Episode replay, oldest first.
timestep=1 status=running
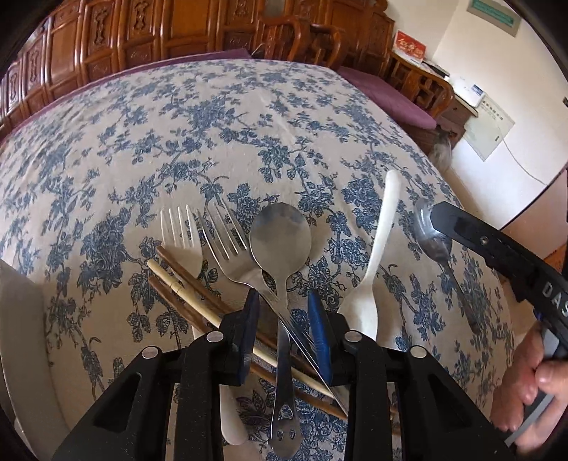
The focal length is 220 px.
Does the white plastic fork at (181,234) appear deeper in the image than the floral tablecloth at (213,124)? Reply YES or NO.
NO
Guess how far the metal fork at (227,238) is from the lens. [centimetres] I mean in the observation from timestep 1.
14.9
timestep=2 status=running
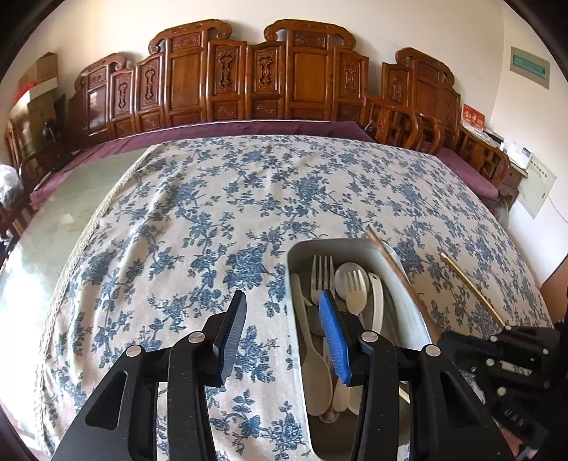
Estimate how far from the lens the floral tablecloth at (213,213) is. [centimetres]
32.8
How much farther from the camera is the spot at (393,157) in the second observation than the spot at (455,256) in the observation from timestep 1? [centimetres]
35.3
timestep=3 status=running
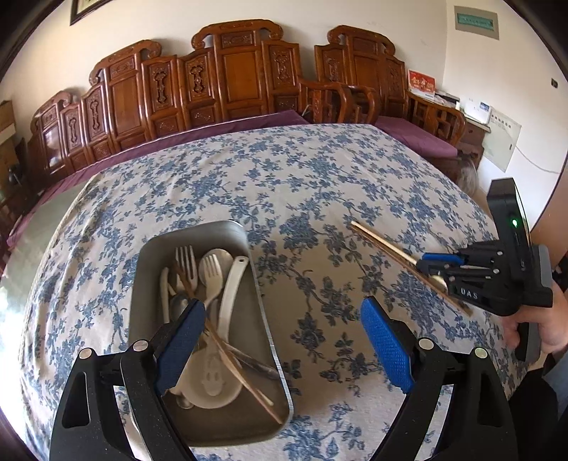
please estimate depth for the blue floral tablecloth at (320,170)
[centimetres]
41.1
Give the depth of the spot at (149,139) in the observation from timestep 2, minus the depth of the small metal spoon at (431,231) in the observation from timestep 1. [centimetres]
78.0
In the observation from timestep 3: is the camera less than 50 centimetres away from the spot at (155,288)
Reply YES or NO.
YES
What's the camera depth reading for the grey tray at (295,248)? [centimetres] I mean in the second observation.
22.0
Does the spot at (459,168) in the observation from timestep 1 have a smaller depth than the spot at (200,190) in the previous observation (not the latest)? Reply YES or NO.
NO
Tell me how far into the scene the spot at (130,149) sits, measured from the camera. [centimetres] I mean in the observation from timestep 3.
93.6
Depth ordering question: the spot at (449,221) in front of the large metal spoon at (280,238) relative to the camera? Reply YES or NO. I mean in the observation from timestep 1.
YES
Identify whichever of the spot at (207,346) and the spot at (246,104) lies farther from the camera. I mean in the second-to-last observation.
spot at (246,104)
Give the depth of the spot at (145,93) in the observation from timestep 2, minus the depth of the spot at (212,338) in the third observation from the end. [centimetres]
82.2
